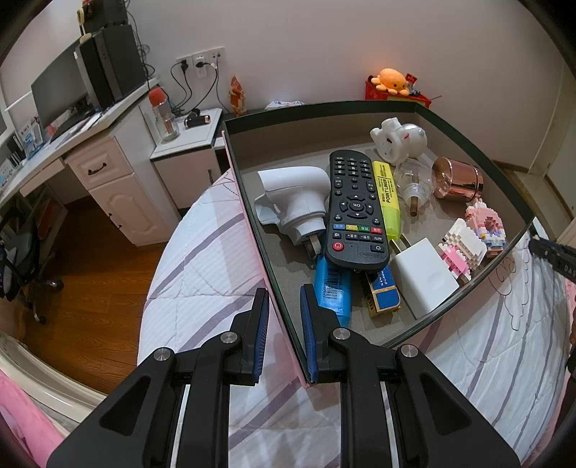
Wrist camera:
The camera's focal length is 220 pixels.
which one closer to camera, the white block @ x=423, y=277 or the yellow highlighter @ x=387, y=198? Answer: The white block.
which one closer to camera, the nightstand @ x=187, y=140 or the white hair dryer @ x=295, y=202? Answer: The white hair dryer.
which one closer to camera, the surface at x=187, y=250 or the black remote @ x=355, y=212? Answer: The black remote @ x=355, y=212.
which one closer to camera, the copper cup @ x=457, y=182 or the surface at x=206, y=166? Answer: The copper cup @ x=457, y=182.
